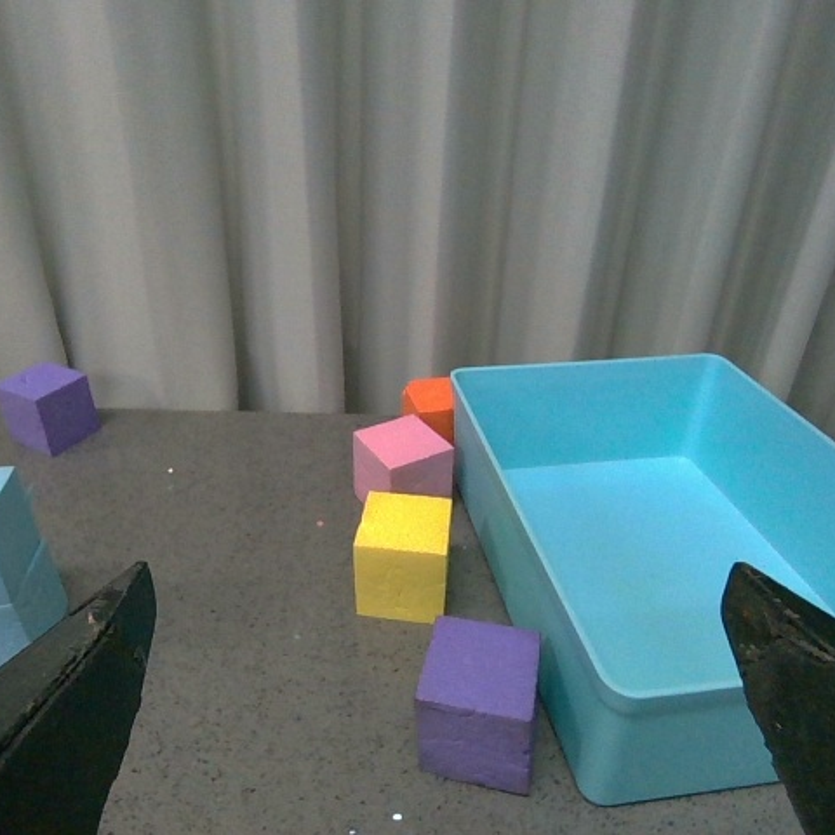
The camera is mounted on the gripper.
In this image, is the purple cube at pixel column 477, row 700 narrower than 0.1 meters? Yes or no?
yes
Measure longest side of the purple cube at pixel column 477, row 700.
I'd put the purple cube at pixel column 477, row 700 at 0.083 meters.
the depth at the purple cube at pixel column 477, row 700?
Estimated at 0.339 meters.
